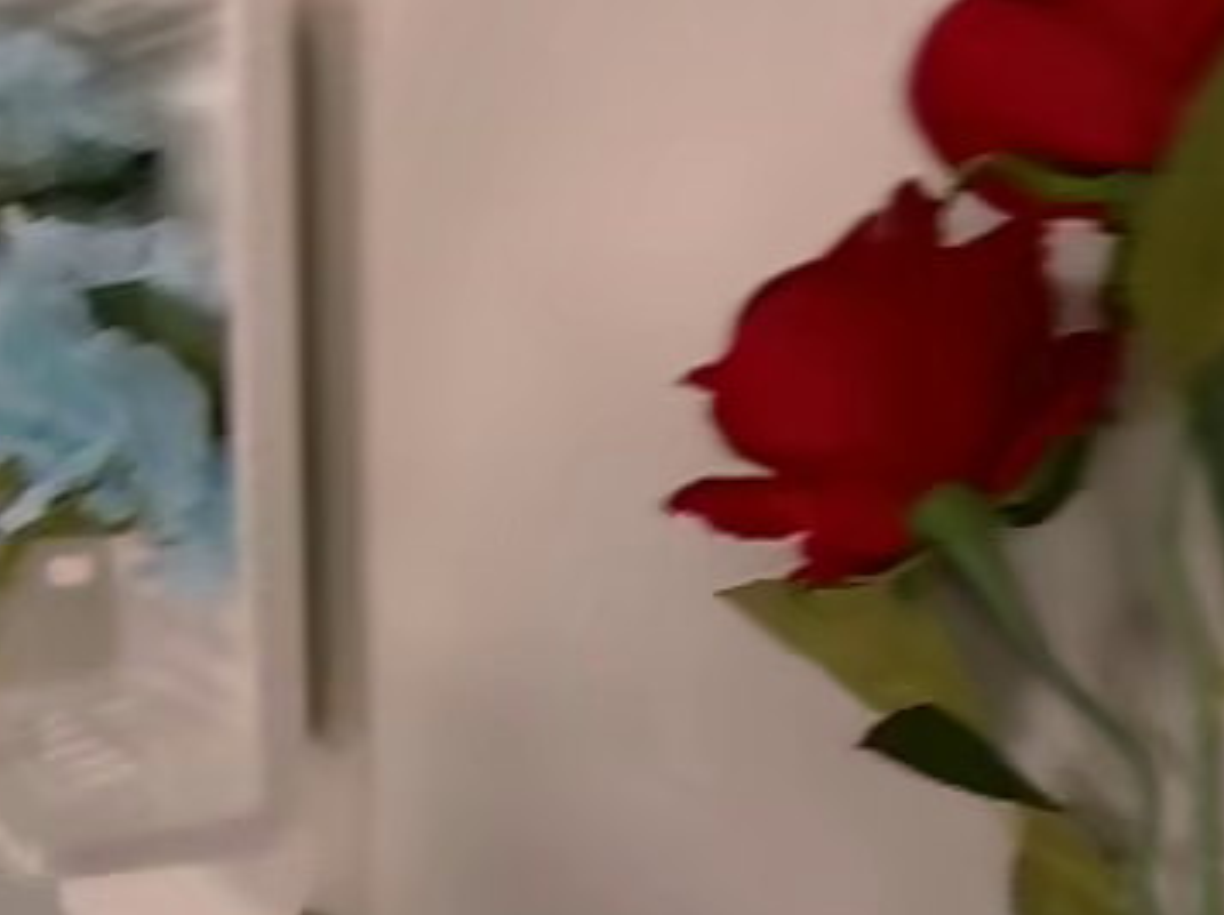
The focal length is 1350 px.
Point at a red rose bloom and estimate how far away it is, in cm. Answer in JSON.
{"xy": [886, 368], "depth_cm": 24.7}
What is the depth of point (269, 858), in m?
0.645
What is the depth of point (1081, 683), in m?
0.297
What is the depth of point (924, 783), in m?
0.334
